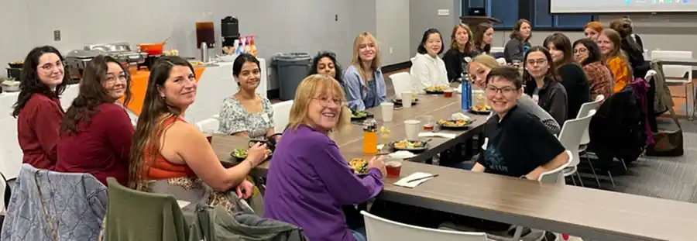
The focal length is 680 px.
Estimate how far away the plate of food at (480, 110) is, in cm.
436.5
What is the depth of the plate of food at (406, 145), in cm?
327.5
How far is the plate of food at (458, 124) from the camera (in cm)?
385.5
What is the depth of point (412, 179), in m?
2.584
